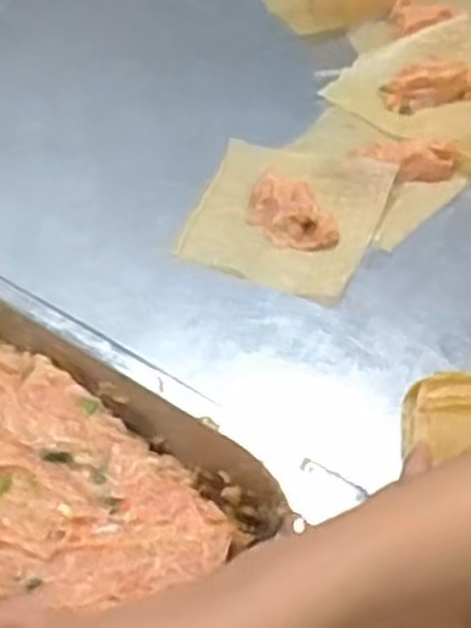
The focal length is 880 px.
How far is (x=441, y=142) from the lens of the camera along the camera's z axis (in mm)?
603

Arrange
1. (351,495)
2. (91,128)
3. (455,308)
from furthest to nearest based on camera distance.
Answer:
(91,128) → (455,308) → (351,495)

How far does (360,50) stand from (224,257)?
226mm

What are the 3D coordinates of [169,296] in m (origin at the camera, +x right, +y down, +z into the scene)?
(-0.041, -0.011, 0.547)

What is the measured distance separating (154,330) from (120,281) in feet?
0.15

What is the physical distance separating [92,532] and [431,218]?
1.007ft

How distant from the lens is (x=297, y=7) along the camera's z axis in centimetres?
70.3

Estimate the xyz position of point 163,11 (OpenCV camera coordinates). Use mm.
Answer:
(-60, -249, 738)

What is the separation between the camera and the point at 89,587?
0.39 metres

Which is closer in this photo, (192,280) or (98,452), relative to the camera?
(98,452)

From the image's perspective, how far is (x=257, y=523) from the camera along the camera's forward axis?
0.42 meters

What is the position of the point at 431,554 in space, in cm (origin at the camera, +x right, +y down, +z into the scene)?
(6.3, 7.8, 28.6)

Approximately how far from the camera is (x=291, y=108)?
0.66 metres

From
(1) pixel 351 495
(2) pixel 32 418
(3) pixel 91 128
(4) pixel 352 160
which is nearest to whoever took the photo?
(1) pixel 351 495

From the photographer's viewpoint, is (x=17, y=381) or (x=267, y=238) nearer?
(x=17, y=381)

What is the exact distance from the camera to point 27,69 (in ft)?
2.26

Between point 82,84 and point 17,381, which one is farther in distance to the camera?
point 82,84

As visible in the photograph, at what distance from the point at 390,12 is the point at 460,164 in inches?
6.78

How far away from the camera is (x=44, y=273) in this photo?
0.56 meters

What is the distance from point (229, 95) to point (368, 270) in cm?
19.7

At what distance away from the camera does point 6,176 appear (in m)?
0.62

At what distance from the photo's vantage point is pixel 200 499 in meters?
0.42

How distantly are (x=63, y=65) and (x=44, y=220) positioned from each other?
166 mm
